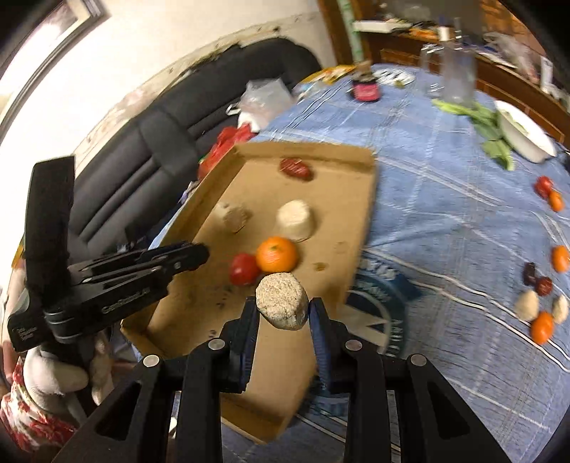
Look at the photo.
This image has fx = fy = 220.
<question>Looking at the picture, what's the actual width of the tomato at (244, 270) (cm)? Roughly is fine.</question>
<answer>3</answer>
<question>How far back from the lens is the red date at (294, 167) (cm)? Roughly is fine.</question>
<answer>26</answer>
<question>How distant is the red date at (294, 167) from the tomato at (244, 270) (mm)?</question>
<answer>143</answer>
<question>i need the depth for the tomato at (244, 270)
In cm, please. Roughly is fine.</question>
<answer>20</answer>
